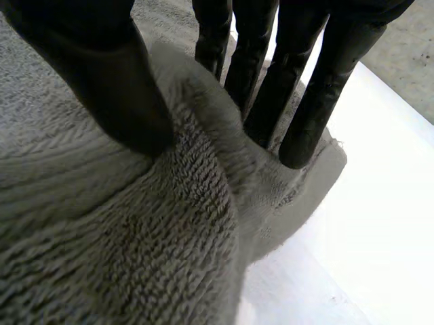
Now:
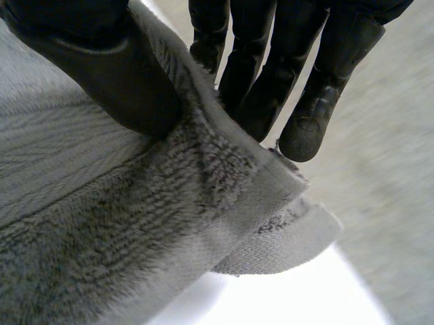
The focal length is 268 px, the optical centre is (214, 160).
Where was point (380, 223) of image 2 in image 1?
out of view
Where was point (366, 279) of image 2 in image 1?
out of view
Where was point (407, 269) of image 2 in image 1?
out of view
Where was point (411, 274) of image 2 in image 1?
out of view
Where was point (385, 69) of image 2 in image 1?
out of view
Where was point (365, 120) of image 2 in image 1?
out of view
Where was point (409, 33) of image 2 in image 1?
out of view
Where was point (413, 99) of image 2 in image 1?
out of view
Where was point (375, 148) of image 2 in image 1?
out of view
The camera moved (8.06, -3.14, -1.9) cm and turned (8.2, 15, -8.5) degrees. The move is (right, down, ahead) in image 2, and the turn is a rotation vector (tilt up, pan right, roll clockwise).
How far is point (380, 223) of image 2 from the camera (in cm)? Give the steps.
In image 1: out of view, so can't triangulate
Depth ~ 57.0 cm
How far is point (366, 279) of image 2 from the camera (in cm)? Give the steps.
In image 1: out of view, so can't triangulate
Depth ~ 59.4 cm
